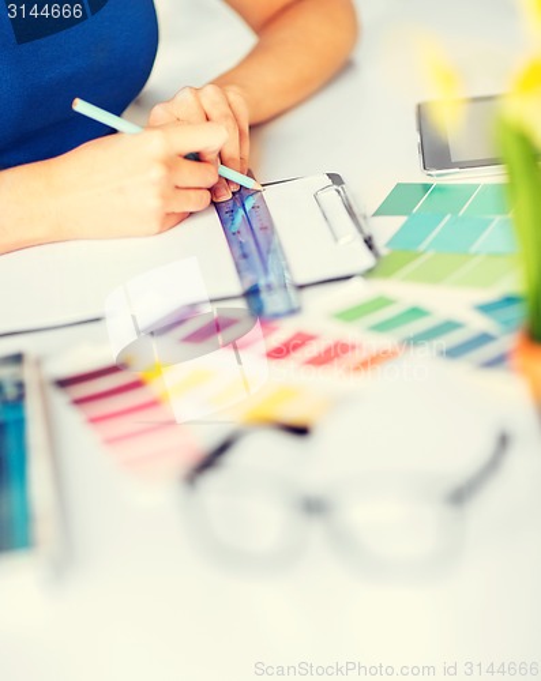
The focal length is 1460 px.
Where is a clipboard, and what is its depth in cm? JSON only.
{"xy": [320, 229], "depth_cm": 107.6}
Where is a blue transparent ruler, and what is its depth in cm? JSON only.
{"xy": [258, 255], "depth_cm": 105.7}
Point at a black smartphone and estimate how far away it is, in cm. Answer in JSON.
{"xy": [459, 138], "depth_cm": 117.4}
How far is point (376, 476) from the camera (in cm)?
85.8
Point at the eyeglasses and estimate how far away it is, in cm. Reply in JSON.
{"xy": [344, 512], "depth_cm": 84.0}
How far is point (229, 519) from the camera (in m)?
0.843
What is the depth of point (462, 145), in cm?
116.2
